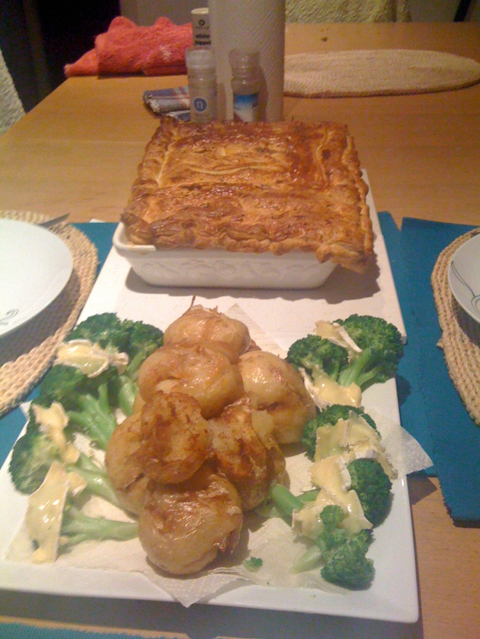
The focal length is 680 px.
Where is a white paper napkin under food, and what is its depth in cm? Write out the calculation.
Position in the image: (252, 531)
Opposite edges: (12, 560), (422, 452)
Apparent size = sqrt((422 - 12)^2 + (560 - 452)^2) = 424 px
Real size ≈ 26.4 cm
Depth = focal length * real size / apparent size = 680 * 26.4 / 424 = 42.3 cm
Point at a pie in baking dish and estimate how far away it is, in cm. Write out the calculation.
Position in the image: (251, 190)
Opposite edges: (134, 182), (365, 197)
Apparent size = sqrt((365 - 134)^2 + (197 - 182)^2) = 231 px
Real size ≈ 21.9 cm
Depth = focal length * real size / apparent size = 680 * 21.9 / 231 = 64.5 cm
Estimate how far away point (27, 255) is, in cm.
62.5
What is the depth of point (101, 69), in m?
1.174
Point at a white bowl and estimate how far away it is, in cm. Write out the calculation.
Position in the image: (221, 267)
Opposite edges: (117, 252), (328, 275)
Apparent size = sqrt((328 - 117)^2 + (275 - 252)^2) = 212 px
Real size ≈ 19.2 cm
Depth = focal length * real size / apparent size = 680 * 19.2 / 212 = 61.6 cm
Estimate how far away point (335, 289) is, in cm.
63.1
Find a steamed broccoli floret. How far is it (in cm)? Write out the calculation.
Position in the image: (43, 457)
Opposite edges: (13, 449), (114, 491)
Apparent size = sqrt((114 - 13)^2 + (491 - 449)^2) = 109 px
Real size ≈ 7.3 cm
Depth = focal length * real size / apparent size = 680 * 7.3 / 109 = 45.5 cm
